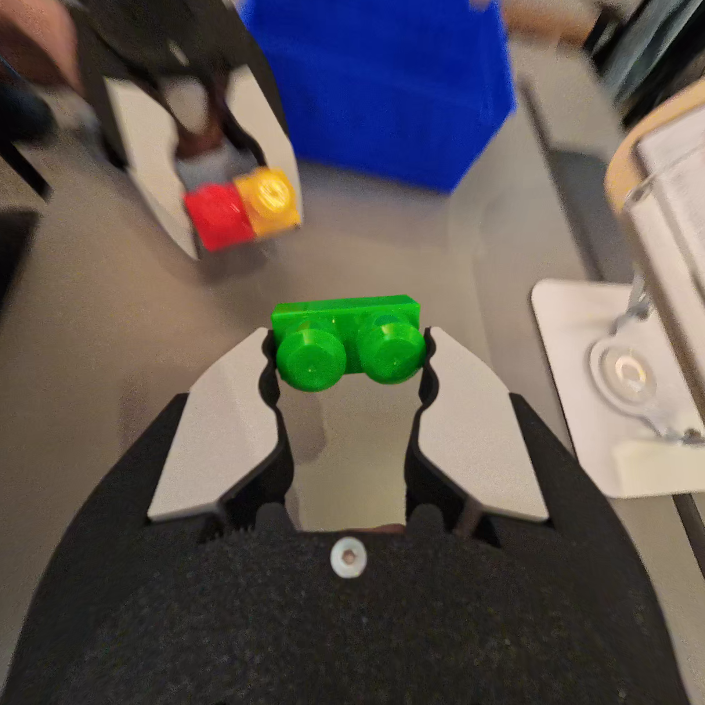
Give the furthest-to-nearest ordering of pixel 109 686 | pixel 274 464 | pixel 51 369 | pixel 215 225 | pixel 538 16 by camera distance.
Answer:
pixel 538 16 > pixel 51 369 > pixel 215 225 > pixel 274 464 > pixel 109 686

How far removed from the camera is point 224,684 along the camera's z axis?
37 millimetres

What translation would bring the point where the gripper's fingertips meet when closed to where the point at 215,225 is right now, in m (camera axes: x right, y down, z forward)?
(-0.080, -0.065, 0.031)

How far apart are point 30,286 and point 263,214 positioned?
0.225 meters

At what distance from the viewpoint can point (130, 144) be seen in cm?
17.0

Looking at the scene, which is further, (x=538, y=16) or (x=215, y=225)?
(x=538, y=16)

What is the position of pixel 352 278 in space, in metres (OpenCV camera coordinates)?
(0.000, -0.075, 0.303)

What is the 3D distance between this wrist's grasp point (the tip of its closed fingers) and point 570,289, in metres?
0.334

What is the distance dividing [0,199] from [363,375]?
5.090 ft

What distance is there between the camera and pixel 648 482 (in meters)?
0.277

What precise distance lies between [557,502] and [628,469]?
318 millimetres

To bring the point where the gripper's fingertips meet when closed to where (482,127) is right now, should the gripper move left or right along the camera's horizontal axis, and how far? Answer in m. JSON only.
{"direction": "right", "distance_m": 0.126}

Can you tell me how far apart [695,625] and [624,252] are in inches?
15.58

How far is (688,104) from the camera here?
8.24 inches

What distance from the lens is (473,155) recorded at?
12.40 inches

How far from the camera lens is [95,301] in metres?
0.248

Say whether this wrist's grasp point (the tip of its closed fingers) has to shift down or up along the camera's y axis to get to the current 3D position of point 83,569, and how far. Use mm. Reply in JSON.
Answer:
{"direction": "down", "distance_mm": 47}

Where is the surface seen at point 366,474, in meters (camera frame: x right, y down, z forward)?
(0.011, 0.099, 0.240)

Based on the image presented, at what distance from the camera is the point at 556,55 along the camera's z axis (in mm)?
545

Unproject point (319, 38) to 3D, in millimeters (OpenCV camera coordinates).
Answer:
(-42, -404, 380)

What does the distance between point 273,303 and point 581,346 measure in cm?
32.9

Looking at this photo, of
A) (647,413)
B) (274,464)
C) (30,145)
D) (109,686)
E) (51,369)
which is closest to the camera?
(109,686)

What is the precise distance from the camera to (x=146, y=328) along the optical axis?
0.248 metres

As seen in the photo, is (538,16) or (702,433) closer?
(702,433)

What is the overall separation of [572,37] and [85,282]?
905mm

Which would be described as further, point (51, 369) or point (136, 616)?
point (51, 369)

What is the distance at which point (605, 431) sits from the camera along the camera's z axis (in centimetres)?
28.9
